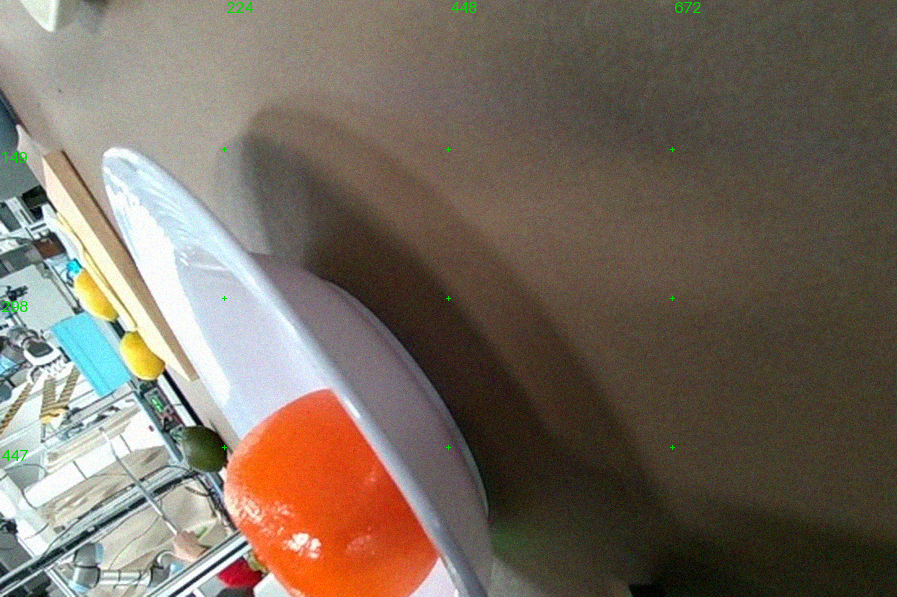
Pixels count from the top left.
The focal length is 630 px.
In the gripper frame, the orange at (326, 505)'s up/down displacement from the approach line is 0.02 meters up.
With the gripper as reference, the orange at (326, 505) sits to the left.
